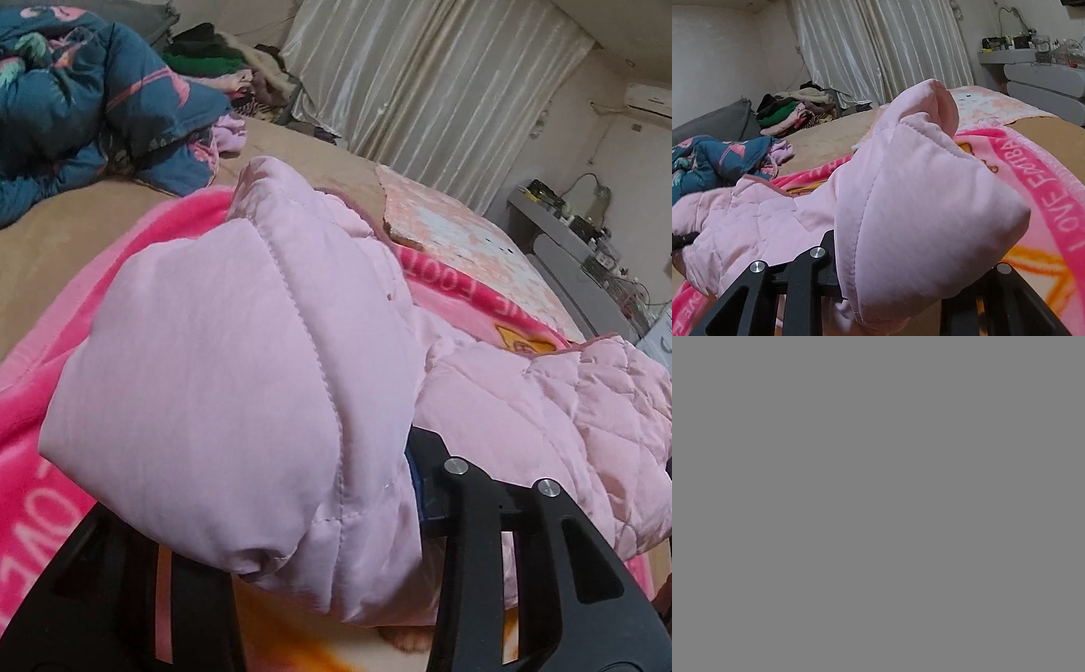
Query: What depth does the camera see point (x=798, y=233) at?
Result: 0.14 m.
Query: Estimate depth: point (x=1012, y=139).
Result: 0.43 m.
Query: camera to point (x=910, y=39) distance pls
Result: 2.16 m.
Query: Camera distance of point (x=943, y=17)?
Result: 1.95 m.
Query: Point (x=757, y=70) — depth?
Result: 2.27 m.
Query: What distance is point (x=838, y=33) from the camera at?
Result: 2.19 m.
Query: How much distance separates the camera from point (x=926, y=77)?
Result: 2.39 m.
